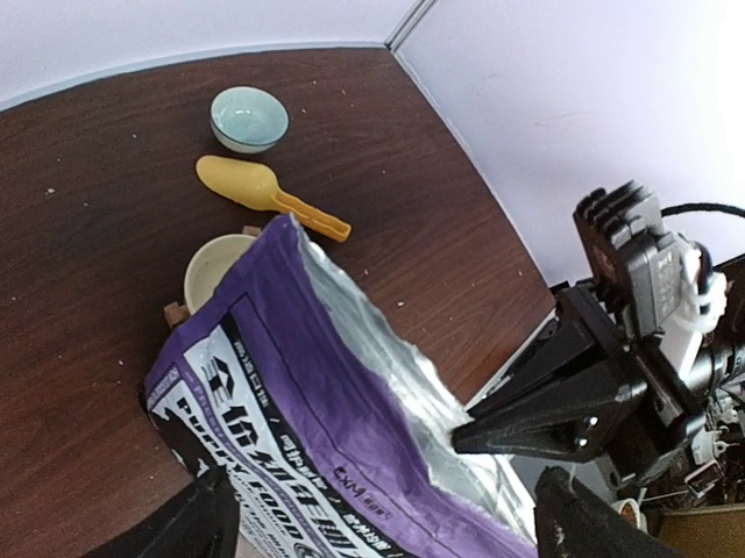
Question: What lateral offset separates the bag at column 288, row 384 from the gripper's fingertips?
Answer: Lining my fingers up with the bag at column 288, row 384 takes a sideways move of 4 centimeters left.

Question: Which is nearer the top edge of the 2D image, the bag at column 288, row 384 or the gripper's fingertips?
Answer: The bag at column 288, row 384 is closer to the top edge than the gripper's fingertips.

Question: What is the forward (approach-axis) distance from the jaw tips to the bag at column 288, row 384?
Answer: The along-axis distance from the fingertips to the bag at column 288, row 384 works out to 6 centimeters.

